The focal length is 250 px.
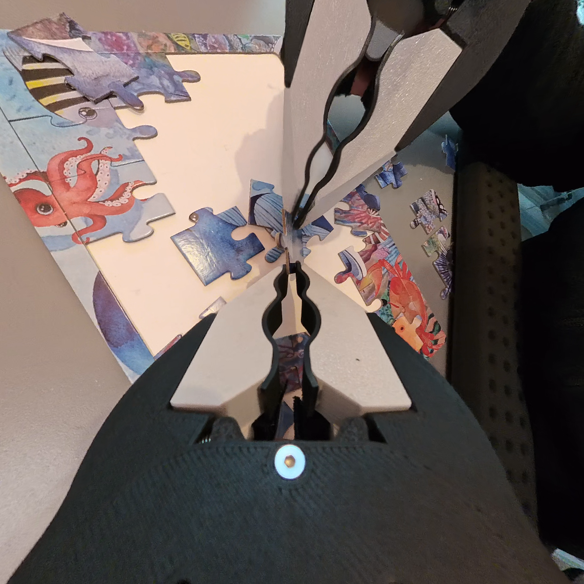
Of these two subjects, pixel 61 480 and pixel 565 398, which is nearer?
pixel 61 480

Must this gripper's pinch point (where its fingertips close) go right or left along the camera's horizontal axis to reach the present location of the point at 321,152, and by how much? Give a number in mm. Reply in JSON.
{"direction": "right", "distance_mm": 24}

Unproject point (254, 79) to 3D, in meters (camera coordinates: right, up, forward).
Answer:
(-0.029, 0.163, 0.188)

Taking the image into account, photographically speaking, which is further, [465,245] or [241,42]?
[465,245]

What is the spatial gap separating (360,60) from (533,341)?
0.269 metres

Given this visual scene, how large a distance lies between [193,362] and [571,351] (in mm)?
275

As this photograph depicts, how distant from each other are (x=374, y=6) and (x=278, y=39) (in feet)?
0.459

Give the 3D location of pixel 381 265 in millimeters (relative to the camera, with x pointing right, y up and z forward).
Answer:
(76, 22, 207)

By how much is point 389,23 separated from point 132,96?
14.4 cm

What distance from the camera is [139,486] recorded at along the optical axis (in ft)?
0.150

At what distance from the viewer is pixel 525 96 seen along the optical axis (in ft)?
0.740

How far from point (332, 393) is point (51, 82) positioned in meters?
0.208

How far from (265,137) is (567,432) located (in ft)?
1.074

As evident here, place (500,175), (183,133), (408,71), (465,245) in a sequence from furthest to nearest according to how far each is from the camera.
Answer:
(500,175) > (465,245) > (183,133) > (408,71)

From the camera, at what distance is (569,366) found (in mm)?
190

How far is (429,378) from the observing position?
0.231ft

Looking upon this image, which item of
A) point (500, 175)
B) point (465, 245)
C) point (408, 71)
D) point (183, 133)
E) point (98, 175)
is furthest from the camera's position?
point (500, 175)

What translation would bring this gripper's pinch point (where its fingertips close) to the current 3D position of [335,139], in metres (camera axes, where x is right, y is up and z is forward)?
(0.037, 0.115, 0.058)

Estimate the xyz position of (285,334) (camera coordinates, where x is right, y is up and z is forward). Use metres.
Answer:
(-0.004, -0.028, 0.160)

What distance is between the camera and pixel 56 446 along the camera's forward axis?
10.6cm

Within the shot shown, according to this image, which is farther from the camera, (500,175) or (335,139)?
(500,175)

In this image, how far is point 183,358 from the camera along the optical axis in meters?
0.076

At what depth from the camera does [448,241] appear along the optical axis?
0.839 ft

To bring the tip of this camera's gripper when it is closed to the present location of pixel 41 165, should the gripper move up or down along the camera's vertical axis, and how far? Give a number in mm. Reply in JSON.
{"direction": "up", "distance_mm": 48}

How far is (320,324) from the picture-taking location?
89mm

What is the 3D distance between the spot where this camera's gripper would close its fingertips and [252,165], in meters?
0.082

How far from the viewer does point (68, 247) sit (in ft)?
0.397
